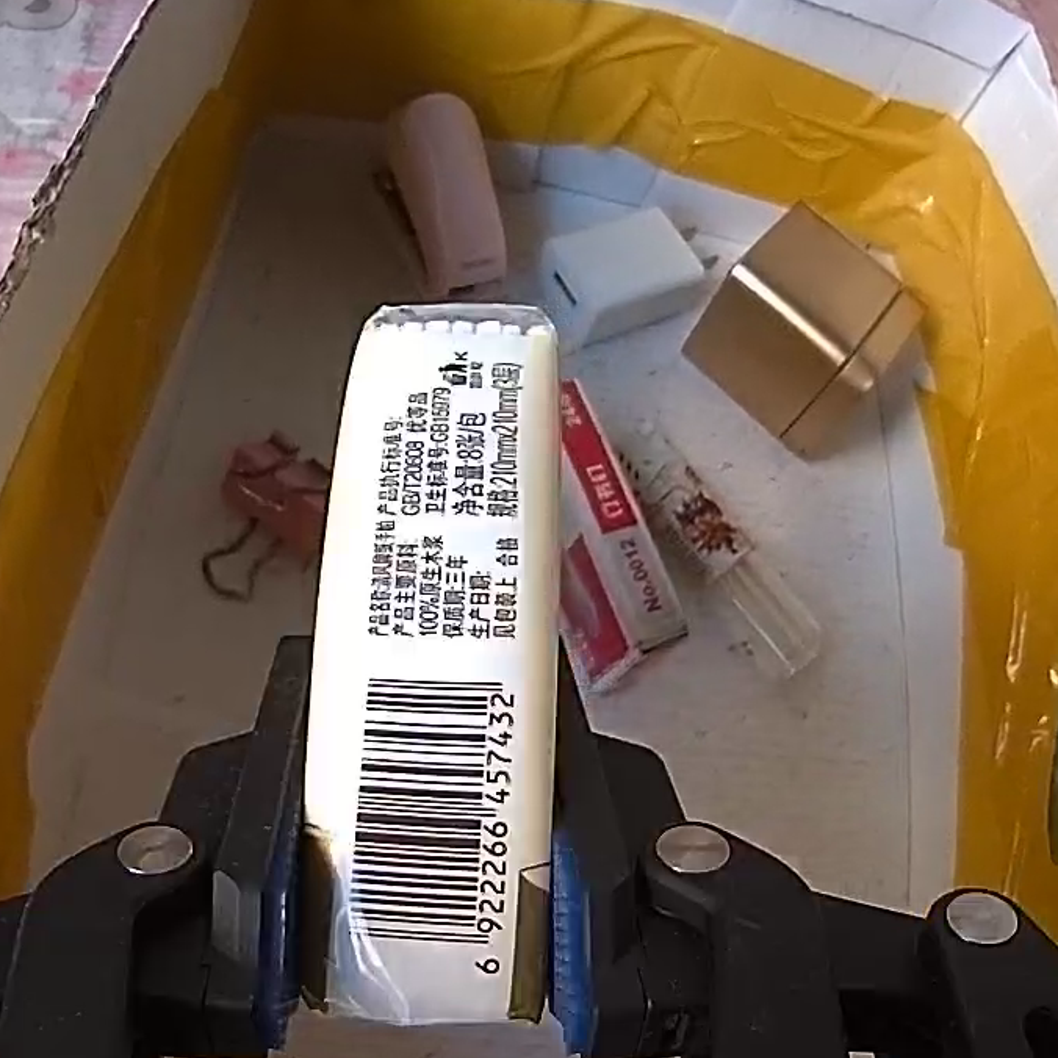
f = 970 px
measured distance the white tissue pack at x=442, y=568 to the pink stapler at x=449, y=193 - 19 centimetres
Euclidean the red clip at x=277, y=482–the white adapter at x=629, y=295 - 12 centimetres
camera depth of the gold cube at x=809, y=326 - 25 centimetres
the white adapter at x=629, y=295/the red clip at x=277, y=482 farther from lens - the white adapter
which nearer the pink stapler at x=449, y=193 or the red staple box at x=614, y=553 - the red staple box
